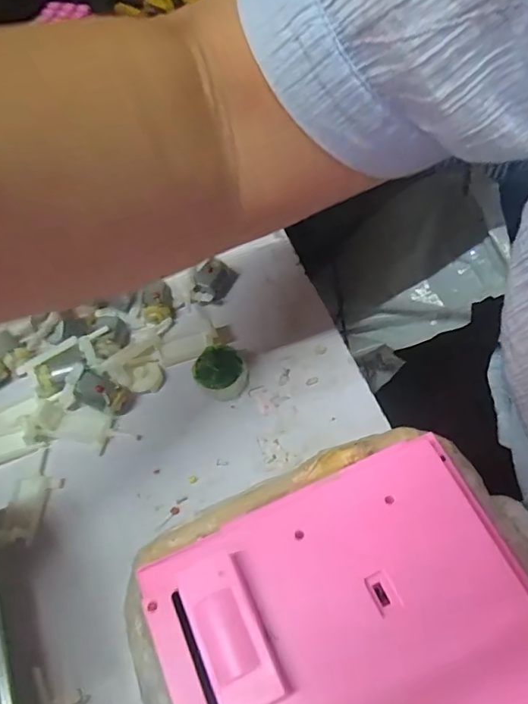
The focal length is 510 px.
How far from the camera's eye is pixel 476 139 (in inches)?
7.39

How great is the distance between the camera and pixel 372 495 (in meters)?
0.226

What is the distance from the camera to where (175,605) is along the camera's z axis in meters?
0.210

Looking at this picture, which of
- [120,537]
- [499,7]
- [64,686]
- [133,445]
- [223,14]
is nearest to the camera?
[499,7]

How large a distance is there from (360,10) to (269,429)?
8.35 inches

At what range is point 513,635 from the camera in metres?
0.187

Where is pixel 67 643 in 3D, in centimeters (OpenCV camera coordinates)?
(-9.9, 14.8, 25.0)

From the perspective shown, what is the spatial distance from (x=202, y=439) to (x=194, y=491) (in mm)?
34

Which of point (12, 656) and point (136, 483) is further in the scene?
point (136, 483)

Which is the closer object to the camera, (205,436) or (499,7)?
(499,7)

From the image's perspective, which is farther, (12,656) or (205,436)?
(205,436)

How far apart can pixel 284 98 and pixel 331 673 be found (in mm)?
220

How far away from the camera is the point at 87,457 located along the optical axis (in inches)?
12.27

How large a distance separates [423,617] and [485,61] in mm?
210

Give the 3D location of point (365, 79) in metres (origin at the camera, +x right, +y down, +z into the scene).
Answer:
(0.036, -0.093, 0.187)

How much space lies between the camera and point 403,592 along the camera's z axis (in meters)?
0.202

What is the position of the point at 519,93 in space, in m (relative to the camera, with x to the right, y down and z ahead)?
(0.090, -0.090, 0.185)

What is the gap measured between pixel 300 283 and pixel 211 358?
0.304ft

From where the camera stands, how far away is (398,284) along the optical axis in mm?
830

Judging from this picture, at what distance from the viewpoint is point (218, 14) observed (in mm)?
209

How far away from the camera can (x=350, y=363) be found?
13.15 inches

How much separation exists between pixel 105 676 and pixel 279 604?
10.9cm

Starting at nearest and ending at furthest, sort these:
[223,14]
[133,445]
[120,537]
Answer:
[223,14] → [120,537] → [133,445]
